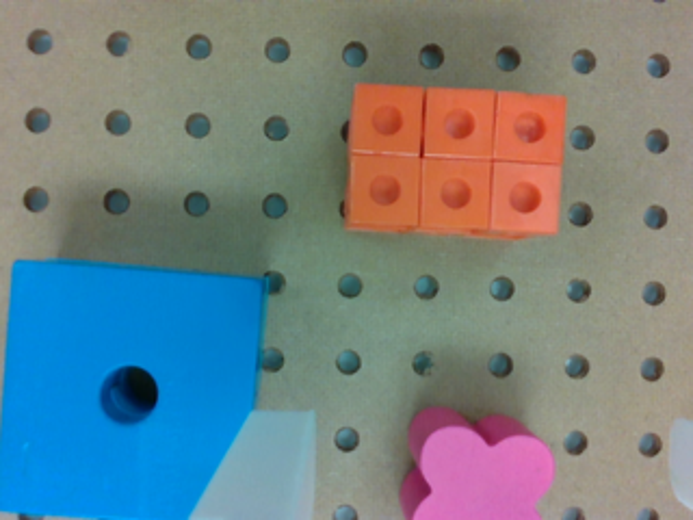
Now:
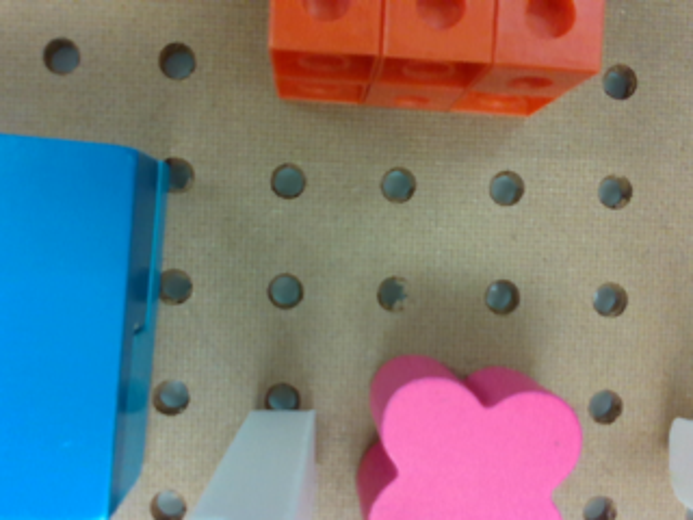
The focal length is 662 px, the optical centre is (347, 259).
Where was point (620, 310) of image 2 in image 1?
[584, 374]
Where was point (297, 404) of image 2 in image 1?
[357, 441]
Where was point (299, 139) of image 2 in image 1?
[357, 257]
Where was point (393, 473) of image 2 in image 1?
[428, 491]
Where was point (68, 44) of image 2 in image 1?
[200, 194]
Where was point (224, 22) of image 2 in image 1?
[306, 179]
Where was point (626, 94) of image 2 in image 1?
[585, 222]
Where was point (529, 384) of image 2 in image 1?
[520, 428]
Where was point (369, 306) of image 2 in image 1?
[407, 372]
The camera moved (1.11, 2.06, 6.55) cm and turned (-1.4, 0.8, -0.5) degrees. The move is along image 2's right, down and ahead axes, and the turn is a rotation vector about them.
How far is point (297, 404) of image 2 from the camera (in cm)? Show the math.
Match in image 1: (357, 441)
Lens distortion: small
Corrected for the turn = (357, 441) rotated by (1.4, -0.8, 0.5) degrees = (346, 424)
Parallax in x = 346 - 297 = 49 px
Pixels from centre = 346 - 347 = -1 px
Depth = (focal length × move right - pixels from centre × move ahead) / parallax = (662 × 1.11 - (-1) × 6.55) / 49 = (734.82 - (-6.55)) / 49 = 741.37 / 49 = 15.1 cm
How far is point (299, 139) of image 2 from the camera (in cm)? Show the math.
Match in image 1: (357, 257)
Lens distortion: small
Corrected for the turn = (357, 257) rotated by (1.4, -0.8, 0.5) degrees = (348, 241)
Parallax in y = 241 - 139 = 102 px
Pixels from centre = 241 - 259 = -18 px
Depth = (focal length × move down - pixels from centre × move ahead) / parallax = (662 × 2.06 - (-18) × 6.55) / 102 = (1363.72 - (-117.9)) / 102 = 1481.62 / 102 = 14.5 cm
